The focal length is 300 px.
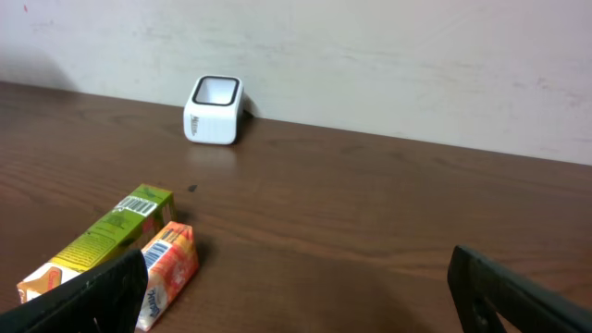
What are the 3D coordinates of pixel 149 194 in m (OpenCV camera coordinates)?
(-0.141, 0.029, 0.293)

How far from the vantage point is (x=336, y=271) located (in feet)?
0.981

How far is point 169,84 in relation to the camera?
2.066ft

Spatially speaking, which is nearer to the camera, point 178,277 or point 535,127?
point 178,277

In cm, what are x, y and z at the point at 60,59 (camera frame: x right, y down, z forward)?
(-51.0, -23.2, 65.1)

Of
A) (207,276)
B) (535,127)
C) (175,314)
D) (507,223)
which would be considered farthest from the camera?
(535,127)

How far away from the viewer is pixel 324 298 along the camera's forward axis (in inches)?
10.72

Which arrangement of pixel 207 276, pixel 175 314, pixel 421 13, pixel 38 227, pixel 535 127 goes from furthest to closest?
1. pixel 535 127
2. pixel 421 13
3. pixel 38 227
4. pixel 207 276
5. pixel 175 314

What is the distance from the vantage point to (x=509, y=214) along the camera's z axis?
402mm

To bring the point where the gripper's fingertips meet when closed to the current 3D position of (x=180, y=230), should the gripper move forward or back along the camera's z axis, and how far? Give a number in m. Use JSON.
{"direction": "forward", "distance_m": 0.166}

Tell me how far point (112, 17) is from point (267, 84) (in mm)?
333

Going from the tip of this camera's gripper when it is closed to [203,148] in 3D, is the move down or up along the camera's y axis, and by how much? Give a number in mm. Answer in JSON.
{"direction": "up", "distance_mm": 63}

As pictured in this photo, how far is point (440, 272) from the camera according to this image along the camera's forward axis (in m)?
0.307

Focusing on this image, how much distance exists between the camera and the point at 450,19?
48.1cm

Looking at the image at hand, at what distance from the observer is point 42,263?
28.2 cm

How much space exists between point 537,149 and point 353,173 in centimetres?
37.4

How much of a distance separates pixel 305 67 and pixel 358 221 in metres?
0.323

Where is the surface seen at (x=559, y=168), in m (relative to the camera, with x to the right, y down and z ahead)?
(0.468, 0.006, 0.522)

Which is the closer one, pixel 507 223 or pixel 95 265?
pixel 95 265

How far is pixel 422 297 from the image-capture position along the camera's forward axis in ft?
0.920

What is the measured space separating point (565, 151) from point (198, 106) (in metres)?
0.658

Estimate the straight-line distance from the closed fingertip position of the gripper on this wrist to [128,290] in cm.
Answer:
4.7

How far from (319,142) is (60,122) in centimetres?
47.3

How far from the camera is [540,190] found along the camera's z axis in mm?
458

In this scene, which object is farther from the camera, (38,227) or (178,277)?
(38,227)

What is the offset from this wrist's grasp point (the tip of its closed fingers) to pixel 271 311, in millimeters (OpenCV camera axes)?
(-19, 91, 163)

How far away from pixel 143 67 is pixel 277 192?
1.427 feet
